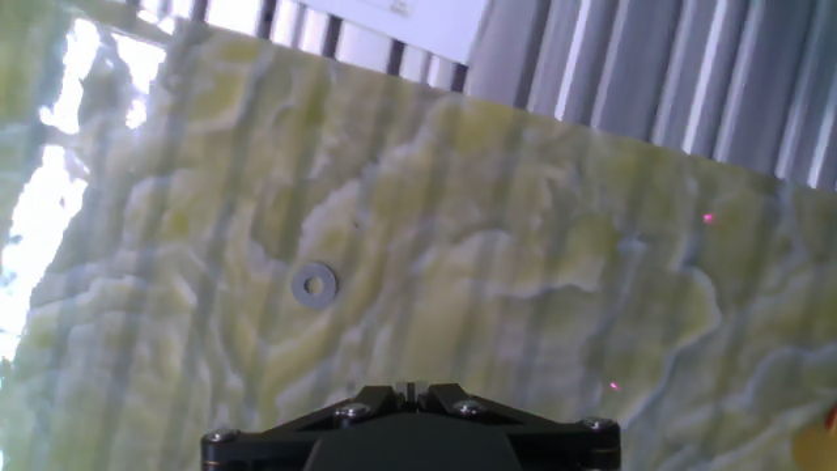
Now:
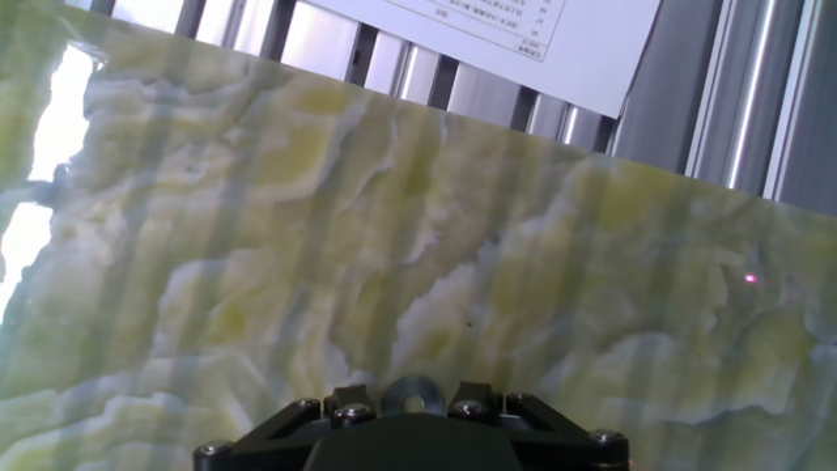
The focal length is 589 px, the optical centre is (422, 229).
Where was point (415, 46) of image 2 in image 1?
[309, 7]
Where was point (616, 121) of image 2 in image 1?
[468, 66]
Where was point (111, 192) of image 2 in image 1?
[86, 127]
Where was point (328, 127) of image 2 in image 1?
[245, 74]
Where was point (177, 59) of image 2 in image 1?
[126, 21]
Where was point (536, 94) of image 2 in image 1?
[405, 46]
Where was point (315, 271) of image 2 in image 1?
[239, 185]
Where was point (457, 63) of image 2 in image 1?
[342, 20]
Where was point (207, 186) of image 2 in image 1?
[155, 121]
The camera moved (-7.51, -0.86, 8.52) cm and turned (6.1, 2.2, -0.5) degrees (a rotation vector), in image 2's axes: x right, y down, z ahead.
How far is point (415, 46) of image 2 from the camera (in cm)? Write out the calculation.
In image 1: (309, 7)
Lens distortion: small
Corrected for the turn = (309, 7) rotated by (-6.1, -2.2, 0.5) degrees = (291, 74)
Parallax in x = 291 - 415 = -124 px
Pixels from centre = 291 - 422 = -131 px
Depth = (focal length * move right - pixels from centre * move ahead) / parallax = (589 * (-7.51) - (-131) * 8.52) / (-124) = (-4423.39 - (-1116.12)) / (-124) = -3307.27 / (-124) = 26.7 cm
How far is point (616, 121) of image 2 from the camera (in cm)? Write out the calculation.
In image 1: (468, 66)
Lens distortion: small
Corrected for the turn = (468, 66) rotated by (-6.1, -2.2, 0.5) degrees = (446, 132)
Parallax in x = 446 - 616 = -170 px
Pixels from centre = 446 - 422 = 24 px
Depth = (focal length * move right - pixels from centre * move ahead) / parallax = (589 * (-7.51) - 24 * 8.52) / (-170) = (-4423.39 - 204.48) / (-170) = -4627.87 / (-170) = 27.2 cm
